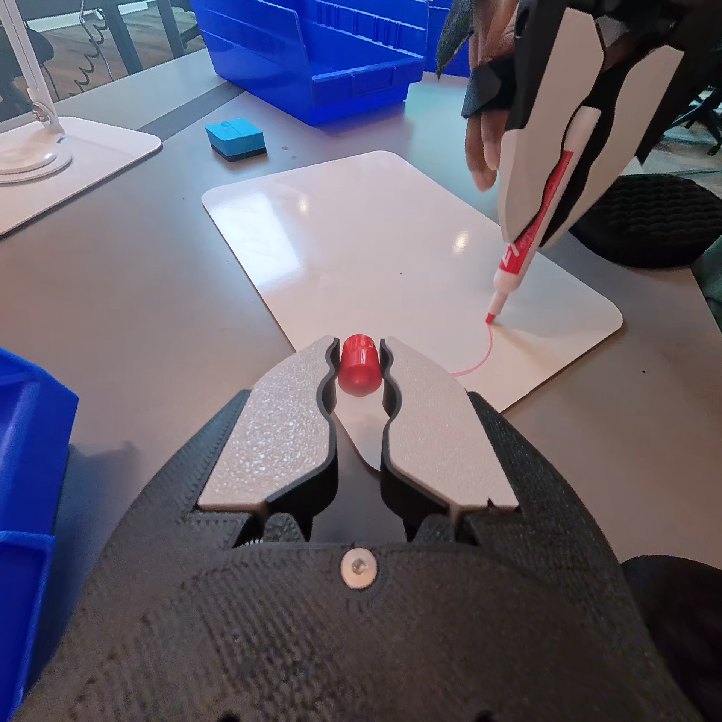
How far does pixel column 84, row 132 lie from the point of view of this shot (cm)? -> 35.1
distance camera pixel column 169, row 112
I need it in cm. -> 40.6
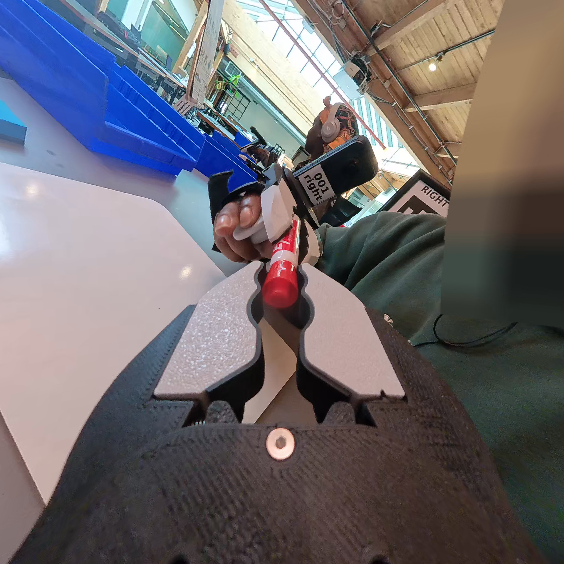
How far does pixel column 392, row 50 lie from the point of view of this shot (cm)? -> 386.1
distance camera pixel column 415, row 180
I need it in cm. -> 77.5
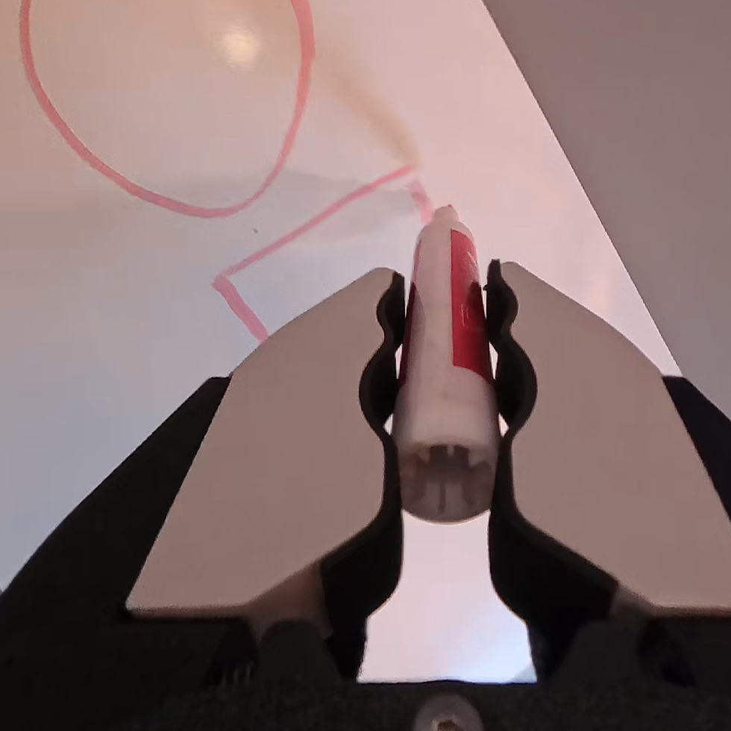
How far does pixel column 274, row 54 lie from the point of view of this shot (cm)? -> 18.4
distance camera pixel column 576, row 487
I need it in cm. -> 7.4
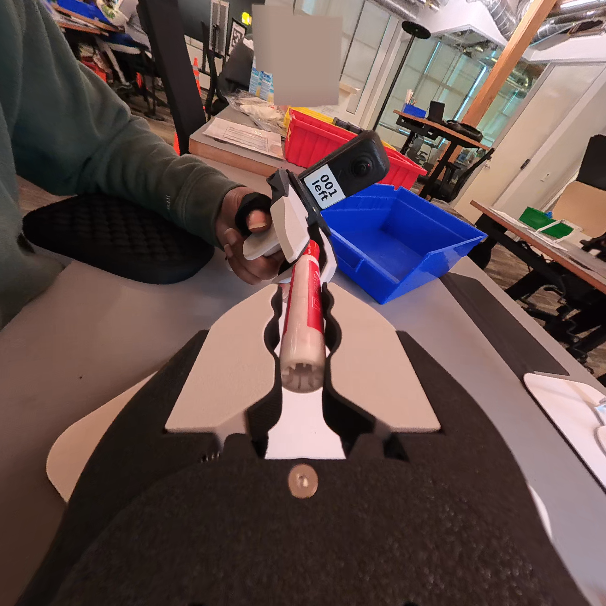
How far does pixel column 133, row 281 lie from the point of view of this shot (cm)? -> 26.4
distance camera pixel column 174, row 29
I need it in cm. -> 78.9
